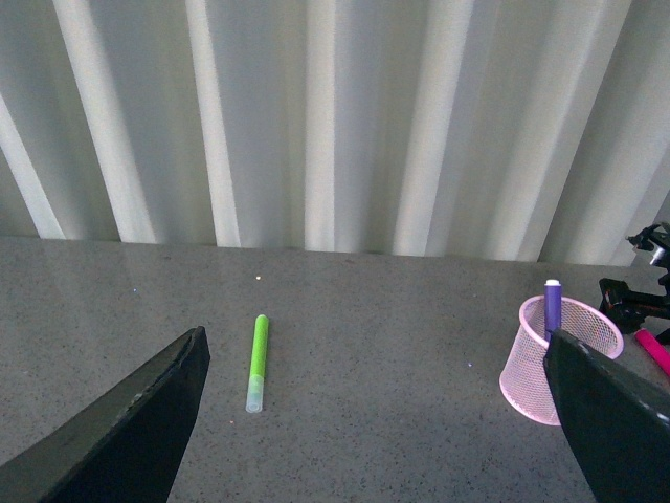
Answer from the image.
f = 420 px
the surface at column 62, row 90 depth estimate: 576 mm
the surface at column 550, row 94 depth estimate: 550 mm
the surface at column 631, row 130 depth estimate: 569 mm
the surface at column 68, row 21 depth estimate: 488 mm
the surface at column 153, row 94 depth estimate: 577 mm
